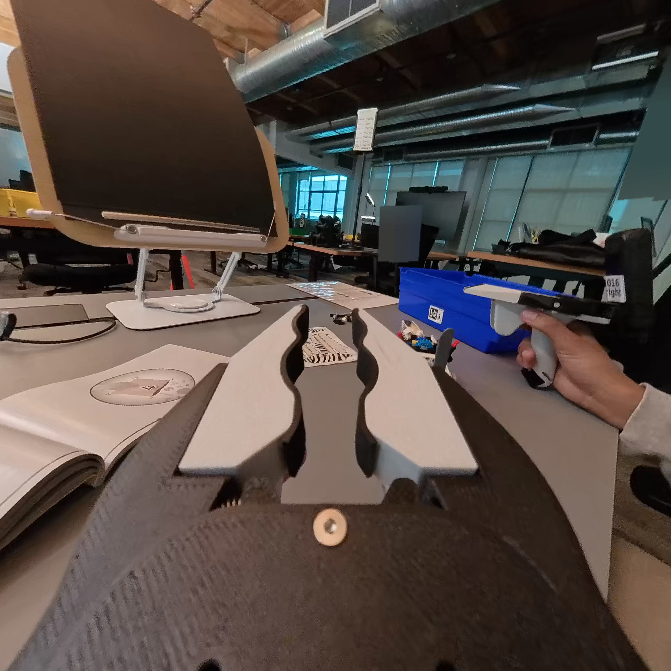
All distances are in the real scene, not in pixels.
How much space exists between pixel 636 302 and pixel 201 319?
581 millimetres

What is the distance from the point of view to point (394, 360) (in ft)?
0.317

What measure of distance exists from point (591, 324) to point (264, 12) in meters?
5.529

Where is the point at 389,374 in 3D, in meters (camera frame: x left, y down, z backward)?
(-0.017, 0.012, -0.090)

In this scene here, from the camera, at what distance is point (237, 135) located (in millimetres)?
485

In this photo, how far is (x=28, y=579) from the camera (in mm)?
133

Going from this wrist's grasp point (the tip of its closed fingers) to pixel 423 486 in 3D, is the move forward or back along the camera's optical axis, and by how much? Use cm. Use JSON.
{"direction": "back", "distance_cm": 9.0}

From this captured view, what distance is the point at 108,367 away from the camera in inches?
12.28

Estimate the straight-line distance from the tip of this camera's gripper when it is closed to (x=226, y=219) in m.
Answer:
0.384

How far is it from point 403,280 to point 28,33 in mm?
654

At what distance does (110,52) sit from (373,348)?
57.9 cm

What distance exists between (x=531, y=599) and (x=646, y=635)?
0.975ft

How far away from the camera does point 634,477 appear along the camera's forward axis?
330mm

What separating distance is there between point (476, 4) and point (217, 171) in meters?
3.115

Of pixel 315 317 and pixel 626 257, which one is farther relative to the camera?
pixel 315 317

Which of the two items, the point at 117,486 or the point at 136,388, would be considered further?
the point at 136,388

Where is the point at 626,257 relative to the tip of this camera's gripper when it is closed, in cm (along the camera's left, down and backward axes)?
(-31.6, -7.0, -15.3)

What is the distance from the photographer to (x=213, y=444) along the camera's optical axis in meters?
0.069

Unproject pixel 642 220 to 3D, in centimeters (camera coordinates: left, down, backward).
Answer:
(-252.9, -94.9, -231.9)

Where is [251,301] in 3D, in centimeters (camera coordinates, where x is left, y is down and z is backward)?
(18.8, -7.7, -62.8)

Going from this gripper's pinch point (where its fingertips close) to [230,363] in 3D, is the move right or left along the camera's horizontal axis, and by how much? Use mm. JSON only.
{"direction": "left", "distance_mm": 35}

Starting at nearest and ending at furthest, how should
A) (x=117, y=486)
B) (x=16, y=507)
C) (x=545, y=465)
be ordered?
(x=117, y=486)
(x=16, y=507)
(x=545, y=465)

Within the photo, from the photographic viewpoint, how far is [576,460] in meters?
0.253

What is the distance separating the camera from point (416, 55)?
3.736 metres

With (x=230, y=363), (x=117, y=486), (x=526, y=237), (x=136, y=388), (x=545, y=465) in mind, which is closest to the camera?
(x=117, y=486)

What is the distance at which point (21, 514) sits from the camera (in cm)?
14.1

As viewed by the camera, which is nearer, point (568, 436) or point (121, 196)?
point (568, 436)
